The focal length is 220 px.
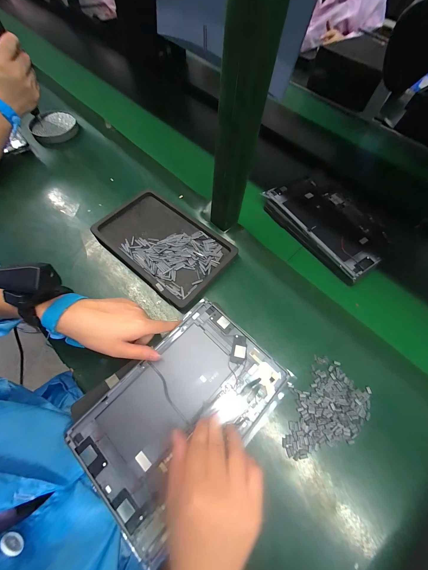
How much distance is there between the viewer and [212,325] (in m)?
0.341

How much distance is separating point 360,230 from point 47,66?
0.956 metres

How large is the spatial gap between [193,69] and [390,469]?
114.1cm

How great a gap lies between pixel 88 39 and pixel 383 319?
1290mm

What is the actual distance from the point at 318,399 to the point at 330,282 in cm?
21.3

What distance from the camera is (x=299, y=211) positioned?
47.9 centimetres

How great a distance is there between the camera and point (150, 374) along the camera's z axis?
304 millimetres

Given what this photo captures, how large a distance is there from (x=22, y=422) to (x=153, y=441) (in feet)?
0.469

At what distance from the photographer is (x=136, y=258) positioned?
397mm

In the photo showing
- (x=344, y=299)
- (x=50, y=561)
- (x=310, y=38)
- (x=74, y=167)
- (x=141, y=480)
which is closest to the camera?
(x=50, y=561)

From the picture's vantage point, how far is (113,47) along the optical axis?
0.794 meters

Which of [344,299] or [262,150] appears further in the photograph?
[262,150]

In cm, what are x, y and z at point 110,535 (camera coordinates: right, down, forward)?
(-10.9, 26.4, 22.4)

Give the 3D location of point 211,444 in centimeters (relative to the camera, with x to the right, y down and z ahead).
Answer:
(-0.3, 16.7, 22.4)

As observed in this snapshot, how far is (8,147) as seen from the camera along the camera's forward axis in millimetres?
466

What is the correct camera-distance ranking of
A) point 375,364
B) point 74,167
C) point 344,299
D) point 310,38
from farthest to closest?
point 310,38, point 74,167, point 344,299, point 375,364

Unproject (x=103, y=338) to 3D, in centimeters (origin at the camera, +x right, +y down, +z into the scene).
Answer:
(-13.3, 6.5, 26.0)

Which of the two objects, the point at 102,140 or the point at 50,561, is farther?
the point at 102,140

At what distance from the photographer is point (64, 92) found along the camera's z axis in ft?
1.986

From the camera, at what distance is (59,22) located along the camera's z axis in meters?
0.805

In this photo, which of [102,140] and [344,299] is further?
[102,140]

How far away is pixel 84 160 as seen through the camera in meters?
0.526

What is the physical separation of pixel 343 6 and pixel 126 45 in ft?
2.575
